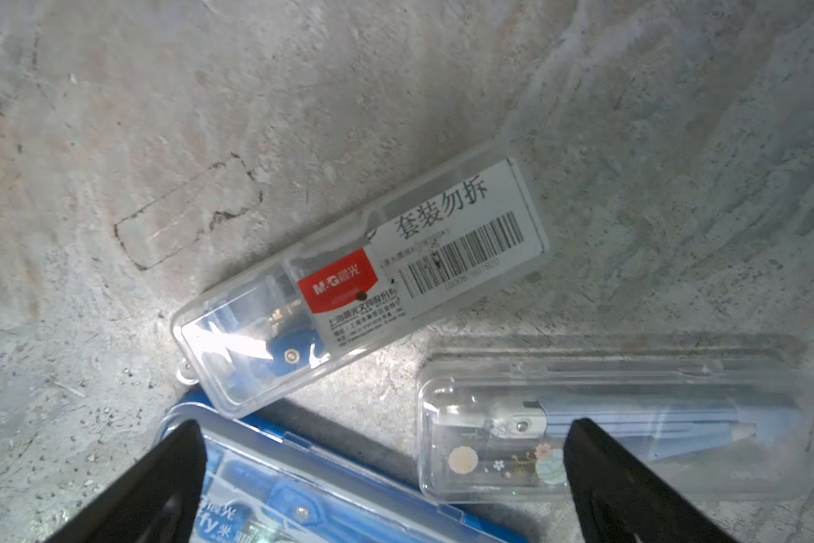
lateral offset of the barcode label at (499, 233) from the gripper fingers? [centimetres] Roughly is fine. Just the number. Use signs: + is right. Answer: 4
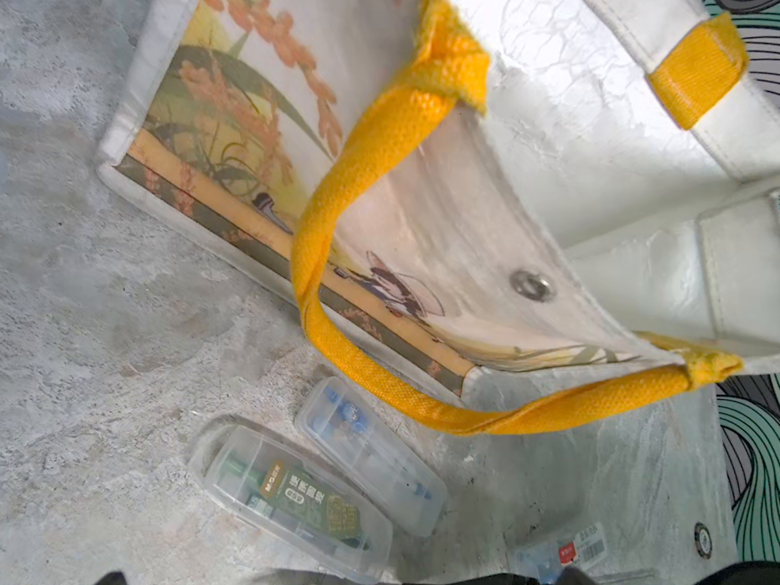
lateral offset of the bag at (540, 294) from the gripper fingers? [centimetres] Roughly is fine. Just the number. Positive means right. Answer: 6
